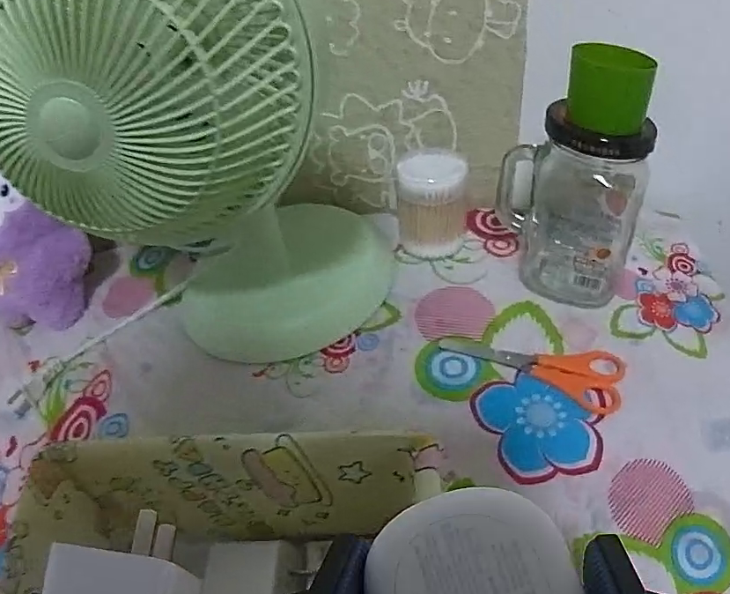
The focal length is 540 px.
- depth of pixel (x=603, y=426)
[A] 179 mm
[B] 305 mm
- B
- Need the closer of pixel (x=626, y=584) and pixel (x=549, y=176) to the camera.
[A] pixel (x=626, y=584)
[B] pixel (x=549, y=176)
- A
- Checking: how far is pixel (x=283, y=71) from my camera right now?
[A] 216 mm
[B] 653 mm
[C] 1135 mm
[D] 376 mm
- A
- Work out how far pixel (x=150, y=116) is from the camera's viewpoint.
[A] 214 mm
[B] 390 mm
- A
